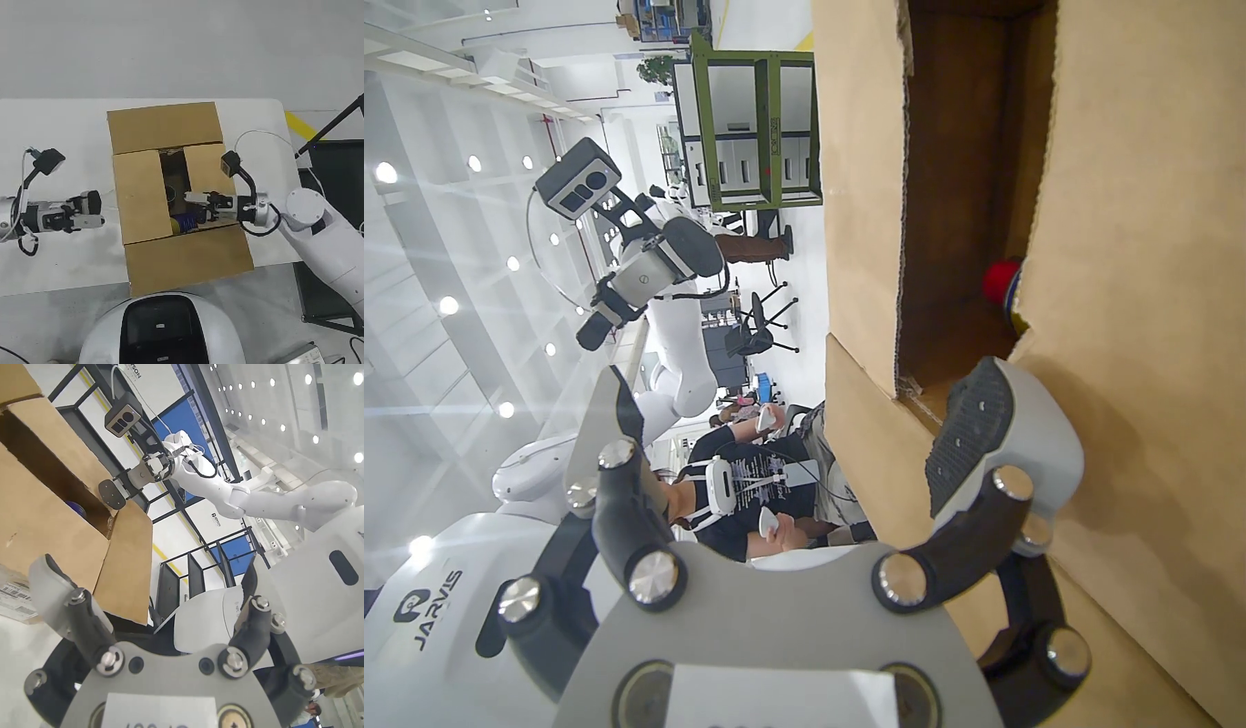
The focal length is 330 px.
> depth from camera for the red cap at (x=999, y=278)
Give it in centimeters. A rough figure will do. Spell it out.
Twenty-four centimetres.
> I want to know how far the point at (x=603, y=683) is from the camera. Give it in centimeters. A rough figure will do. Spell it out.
Four centimetres.
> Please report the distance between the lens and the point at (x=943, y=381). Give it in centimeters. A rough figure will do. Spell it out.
Nineteen centimetres.
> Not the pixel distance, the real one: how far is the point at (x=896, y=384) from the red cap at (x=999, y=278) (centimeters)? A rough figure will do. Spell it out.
Thirteen centimetres.
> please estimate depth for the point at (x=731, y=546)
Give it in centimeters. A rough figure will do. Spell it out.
One hundred three centimetres.
